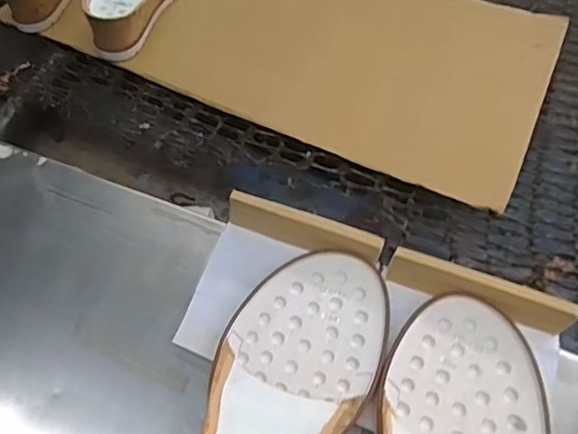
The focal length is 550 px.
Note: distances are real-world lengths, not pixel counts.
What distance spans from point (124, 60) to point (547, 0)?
1.558ft

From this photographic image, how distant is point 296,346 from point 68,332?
0.515 feet

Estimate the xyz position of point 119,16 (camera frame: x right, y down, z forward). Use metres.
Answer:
(-0.166, -0.198, 0.508)

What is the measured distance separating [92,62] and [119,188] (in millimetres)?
190

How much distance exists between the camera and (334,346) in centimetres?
35.9

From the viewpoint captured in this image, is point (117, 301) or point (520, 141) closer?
point (117, 301)

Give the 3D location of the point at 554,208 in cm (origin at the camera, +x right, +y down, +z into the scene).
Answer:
(21.0, -0.8, 50.5)

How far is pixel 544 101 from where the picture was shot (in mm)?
583

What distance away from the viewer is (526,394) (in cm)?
35.4

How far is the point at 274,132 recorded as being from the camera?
0.525 metres

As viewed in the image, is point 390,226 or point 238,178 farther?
point 238,178

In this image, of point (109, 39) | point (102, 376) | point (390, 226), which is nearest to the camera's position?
point (102, 376)

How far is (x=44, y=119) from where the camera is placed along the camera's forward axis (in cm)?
55.3

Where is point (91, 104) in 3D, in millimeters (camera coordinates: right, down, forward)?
(-192, -110, 502)

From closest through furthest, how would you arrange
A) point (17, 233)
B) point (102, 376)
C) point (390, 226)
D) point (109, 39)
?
point (102, 376) < point (17, 233) < point (390, 226) < point (109, 39)

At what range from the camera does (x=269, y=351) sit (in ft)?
1.169

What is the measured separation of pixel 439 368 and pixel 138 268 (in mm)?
210

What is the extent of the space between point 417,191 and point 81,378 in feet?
1.032

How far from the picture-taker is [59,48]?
0.552 metres

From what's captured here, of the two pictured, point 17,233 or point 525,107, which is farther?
point 525,107

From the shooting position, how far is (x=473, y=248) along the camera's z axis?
1.557 ft

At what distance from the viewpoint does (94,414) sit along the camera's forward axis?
34.4 cm

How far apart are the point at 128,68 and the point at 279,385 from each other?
0.364 meters
